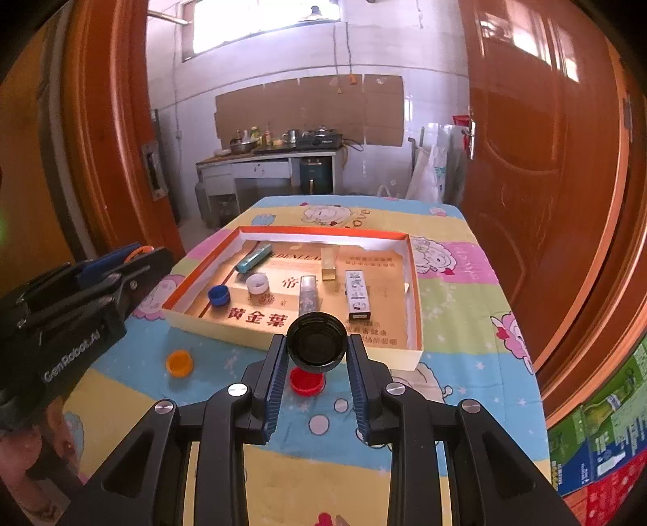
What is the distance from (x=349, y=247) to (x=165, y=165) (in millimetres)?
2994

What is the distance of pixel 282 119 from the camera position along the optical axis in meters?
1.945

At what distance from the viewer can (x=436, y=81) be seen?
4.710 ft

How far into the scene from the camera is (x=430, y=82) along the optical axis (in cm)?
146.1

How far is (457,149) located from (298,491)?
2300mm

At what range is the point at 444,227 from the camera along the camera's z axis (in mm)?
469

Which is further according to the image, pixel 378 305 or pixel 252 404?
pixel 378 305

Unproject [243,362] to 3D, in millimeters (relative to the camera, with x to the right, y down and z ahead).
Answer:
(-77, 87, 238)

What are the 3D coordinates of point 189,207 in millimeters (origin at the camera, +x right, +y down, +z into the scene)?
(-1589, -858, 2677)

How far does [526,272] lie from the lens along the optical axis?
51.1 centimetres

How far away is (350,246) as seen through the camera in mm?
407

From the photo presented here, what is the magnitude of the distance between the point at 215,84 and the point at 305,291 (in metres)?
2.671

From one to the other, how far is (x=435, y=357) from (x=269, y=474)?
0.191 metres

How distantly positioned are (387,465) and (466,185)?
1.167 metres

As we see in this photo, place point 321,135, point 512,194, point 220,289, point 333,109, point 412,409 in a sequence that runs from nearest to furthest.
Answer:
point 412,409
point 220,289
point 512,194
point 321,135
point 333,109

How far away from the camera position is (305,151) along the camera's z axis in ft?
5.288

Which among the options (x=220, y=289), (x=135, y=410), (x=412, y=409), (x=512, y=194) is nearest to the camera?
(x=412, y=409)

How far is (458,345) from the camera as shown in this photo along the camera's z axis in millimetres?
236

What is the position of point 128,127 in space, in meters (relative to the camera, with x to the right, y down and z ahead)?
(-0.292, -0.231, 0.246)

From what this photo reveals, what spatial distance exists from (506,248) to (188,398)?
2.844 feet

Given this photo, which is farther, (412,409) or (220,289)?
(220,289)

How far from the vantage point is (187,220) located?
270.8 centimetres

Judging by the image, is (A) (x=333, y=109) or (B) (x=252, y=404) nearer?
(B) (x=252, y=404)
